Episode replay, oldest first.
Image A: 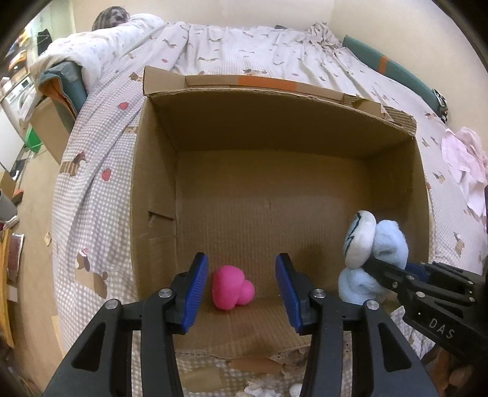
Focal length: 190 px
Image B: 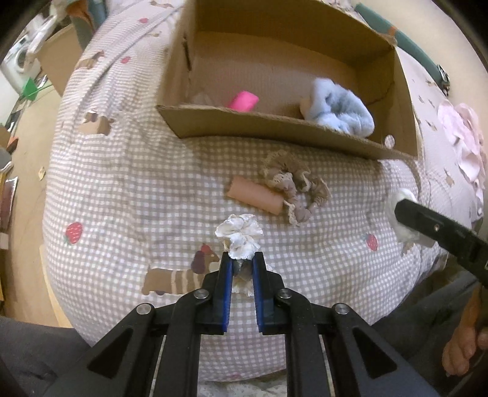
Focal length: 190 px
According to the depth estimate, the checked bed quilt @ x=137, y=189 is 16 centimetres from the camera.
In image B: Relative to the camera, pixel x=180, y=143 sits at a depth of 17 centimetres.
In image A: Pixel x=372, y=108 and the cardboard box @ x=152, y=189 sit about 31 centimetres from each other.
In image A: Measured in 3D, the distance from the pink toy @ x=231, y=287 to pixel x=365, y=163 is 25 centimetres.
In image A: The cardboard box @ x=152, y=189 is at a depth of 13 centimetres.
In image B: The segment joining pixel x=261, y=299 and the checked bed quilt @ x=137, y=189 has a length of 15 centimetres.
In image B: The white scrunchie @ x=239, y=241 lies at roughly 12 centimetres from the camera.
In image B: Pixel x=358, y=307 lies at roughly 16 centimetres from the camera.
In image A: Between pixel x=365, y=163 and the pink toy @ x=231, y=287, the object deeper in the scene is pixel x=365, y=163.
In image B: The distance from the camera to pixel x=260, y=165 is 18 centimetres.
